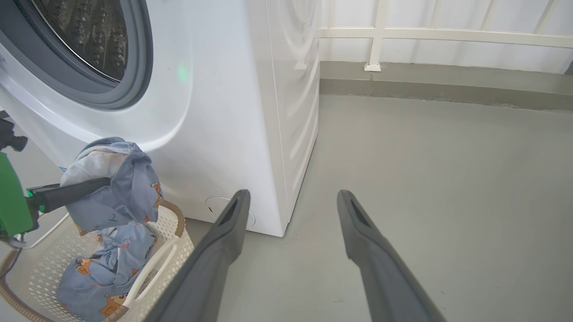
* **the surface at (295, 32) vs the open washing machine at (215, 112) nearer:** the open washing machine at (215, 112)
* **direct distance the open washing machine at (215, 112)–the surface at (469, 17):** 106.8cm
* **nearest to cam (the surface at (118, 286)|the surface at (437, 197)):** the surface at (118, 286)
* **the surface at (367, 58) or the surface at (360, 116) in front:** the surface at (360, 116)
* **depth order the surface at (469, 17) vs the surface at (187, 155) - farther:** the surface at (469, 17)
